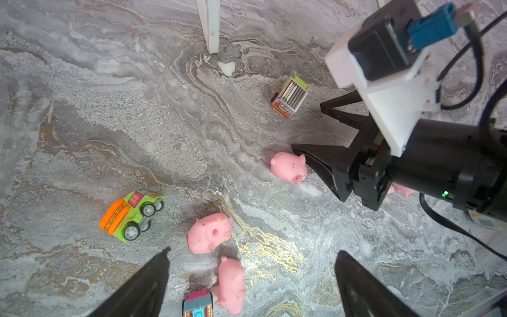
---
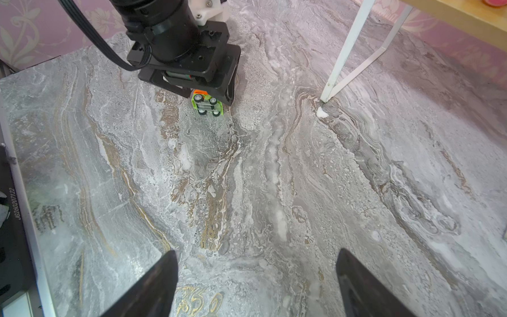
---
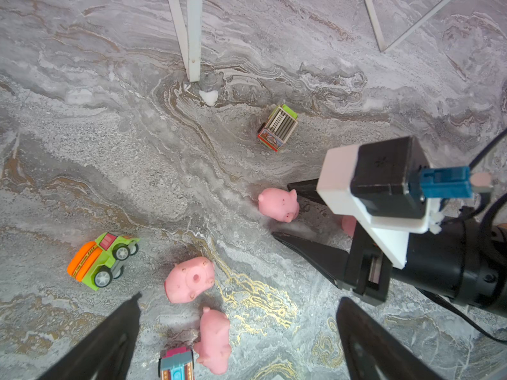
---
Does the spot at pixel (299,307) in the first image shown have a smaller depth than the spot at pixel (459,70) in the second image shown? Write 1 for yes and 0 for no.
1

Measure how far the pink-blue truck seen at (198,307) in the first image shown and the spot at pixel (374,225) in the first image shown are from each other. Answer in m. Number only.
0.242

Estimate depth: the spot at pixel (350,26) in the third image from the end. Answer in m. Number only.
0.277

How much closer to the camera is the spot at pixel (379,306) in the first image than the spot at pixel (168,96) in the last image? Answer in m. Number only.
0.162

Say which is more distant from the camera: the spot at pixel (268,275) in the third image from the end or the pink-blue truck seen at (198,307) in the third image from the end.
spot at pixel (268,275) in the third image from the end

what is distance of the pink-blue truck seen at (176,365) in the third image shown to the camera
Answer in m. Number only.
0.172

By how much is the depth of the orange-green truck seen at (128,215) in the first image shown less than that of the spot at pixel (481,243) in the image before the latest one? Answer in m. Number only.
0.065

